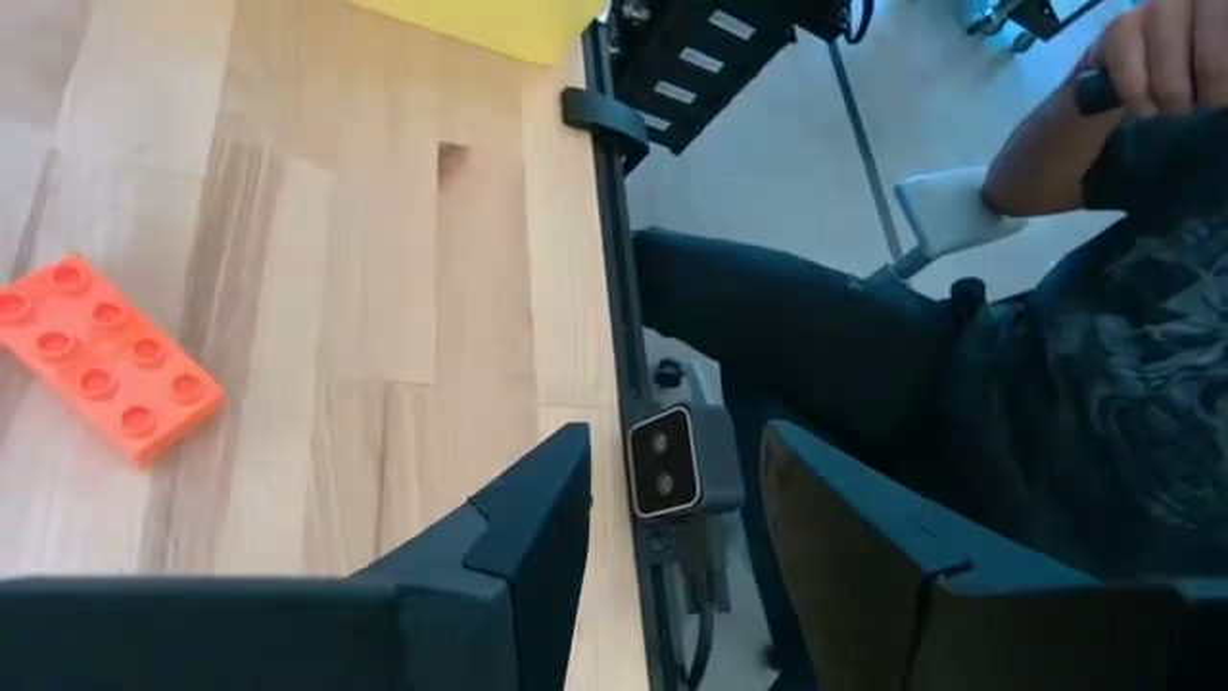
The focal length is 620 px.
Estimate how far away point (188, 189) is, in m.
0.241
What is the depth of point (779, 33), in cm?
55.6
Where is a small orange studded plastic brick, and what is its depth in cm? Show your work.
Location: (79, 334)
Endpoints: (20, 279), (185, 434)
Size in pixels = sqrt((185 - 20)^2 + (434 - 279)^2) = 226 px
Actual size ≈ 6.6 cm
Distance from the camera = focal length * actual size / size in pixels = 620 * 6.6 / 226 = 18.1 cm
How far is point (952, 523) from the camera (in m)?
0.068
